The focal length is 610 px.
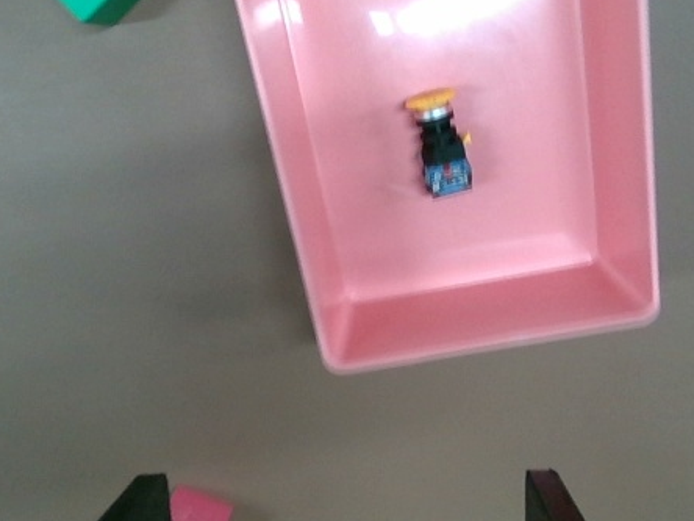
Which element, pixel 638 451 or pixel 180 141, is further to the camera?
pixel 638 451

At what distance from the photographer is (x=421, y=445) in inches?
22.61

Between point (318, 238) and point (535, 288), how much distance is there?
0.597 feet

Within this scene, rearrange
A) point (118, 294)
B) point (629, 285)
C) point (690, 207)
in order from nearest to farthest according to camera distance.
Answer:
point (629, 285), point (690, 207), point (118, 294)

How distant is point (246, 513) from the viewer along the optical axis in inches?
24.29

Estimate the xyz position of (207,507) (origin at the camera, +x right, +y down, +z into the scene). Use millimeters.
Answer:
(-137, 244, 604)

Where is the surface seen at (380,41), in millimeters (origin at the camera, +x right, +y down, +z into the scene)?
(26, -166, 456)

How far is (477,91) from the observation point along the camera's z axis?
1.516 feet

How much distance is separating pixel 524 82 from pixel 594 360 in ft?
0.836

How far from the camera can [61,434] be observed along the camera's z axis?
1.959 feet

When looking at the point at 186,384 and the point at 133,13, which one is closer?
the point at 133,13

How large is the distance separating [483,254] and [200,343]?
263mm

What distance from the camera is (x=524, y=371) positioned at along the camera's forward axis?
1.772 feet

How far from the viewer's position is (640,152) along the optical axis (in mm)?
393

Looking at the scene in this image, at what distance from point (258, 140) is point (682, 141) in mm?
336

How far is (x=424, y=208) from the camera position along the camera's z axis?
1.634 feet

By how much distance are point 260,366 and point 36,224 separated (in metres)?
0.224

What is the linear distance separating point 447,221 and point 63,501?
477 mm

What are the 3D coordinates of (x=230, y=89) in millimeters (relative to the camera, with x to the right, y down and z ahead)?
(-90, -132, 475)

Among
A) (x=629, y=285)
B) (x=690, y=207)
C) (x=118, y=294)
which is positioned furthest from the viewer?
(x=118, y=294)

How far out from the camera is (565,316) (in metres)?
0.443

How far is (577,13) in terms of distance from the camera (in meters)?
0.436
